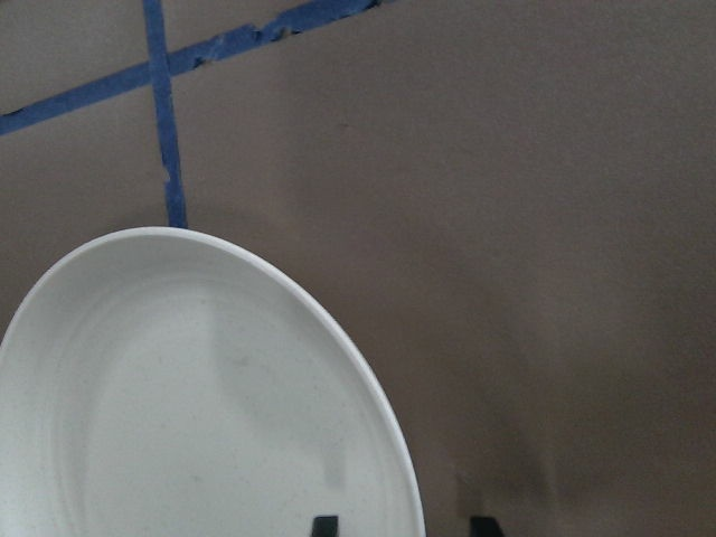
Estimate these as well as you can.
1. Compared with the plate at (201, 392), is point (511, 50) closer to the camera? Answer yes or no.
yes
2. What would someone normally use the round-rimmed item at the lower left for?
Holding or serving food.
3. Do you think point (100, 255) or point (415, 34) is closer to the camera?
Between point (100, 255) and point (415, 34), the one closer to the camera is point (415, 34).
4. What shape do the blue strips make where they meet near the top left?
They cross each other to form a rough cross shape.
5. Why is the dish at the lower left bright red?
It isn't red; it's white.
